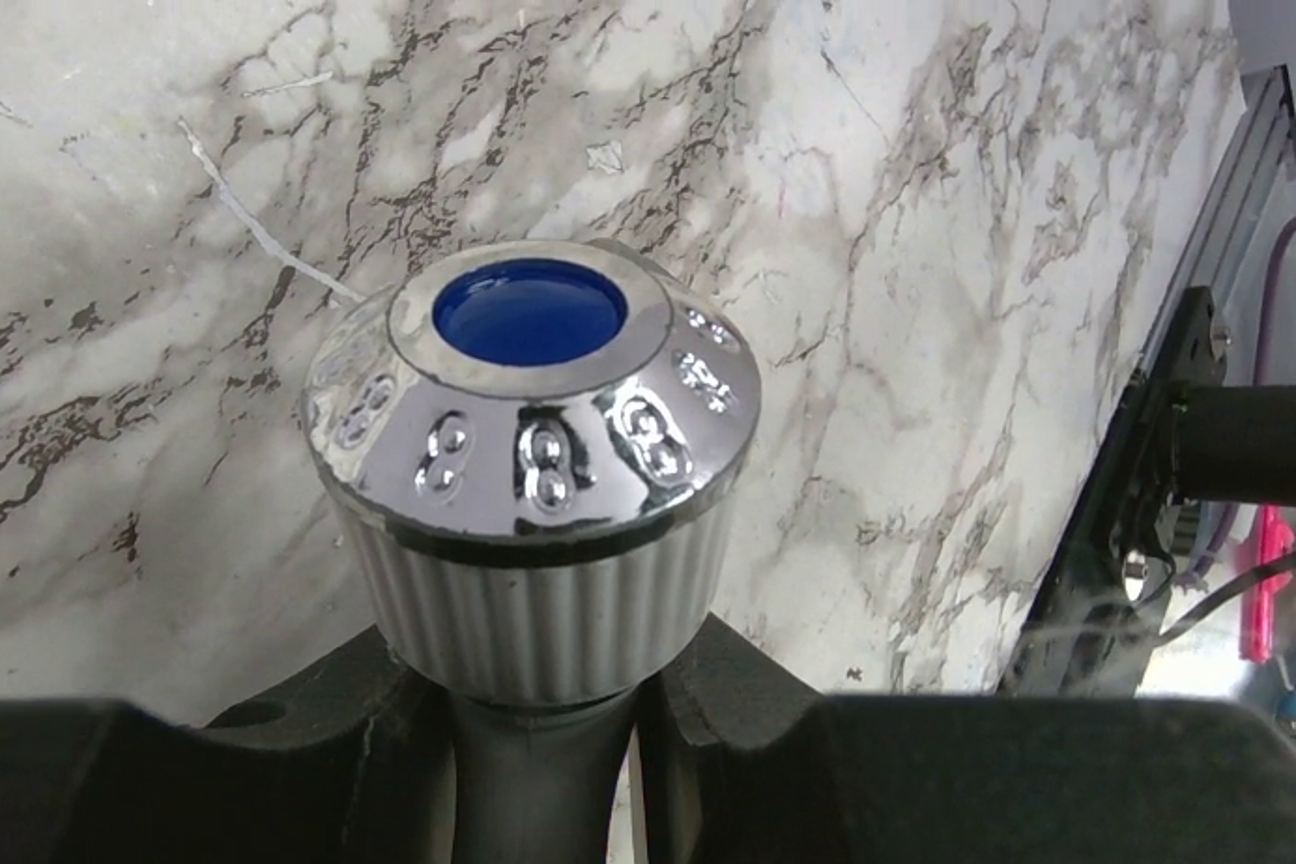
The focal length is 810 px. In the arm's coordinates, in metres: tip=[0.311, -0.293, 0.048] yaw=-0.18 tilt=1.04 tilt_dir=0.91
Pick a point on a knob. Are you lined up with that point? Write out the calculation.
Knob: at (532, 397)
Spot straight below the gripper: (472, 545)
Offset right in the image ≈ -0.056 m (measured parallel to the ground, though from here the point appears right of the landing spot)
Offset up in the image ≈ 0.023 m
Image right, in the arm's axes = (cos(yaw), sin(yaw)) = (cos(-0.18), sin(-0.18)) = (0.984, -0.179)
Image up, in the arm's axes = (-sin(yaw), cos(yaw)) = (0.179, 0.984)
Move = offset right × image right + offset up × image up = -0.056 × (0.984, -0.179) + 0.023 × (0.179, 0.984) = (-0.051, 0.033) m
Goal = tip + move = (0.311, -0.293) + (-0.051, 0.033) = (0.260, -0.260) m
Distance to move = √((-0.051)² + 0.033²) = 0.061 m
Lined up (within 0.02 m)? 0.061 ≥ 0.02, so no
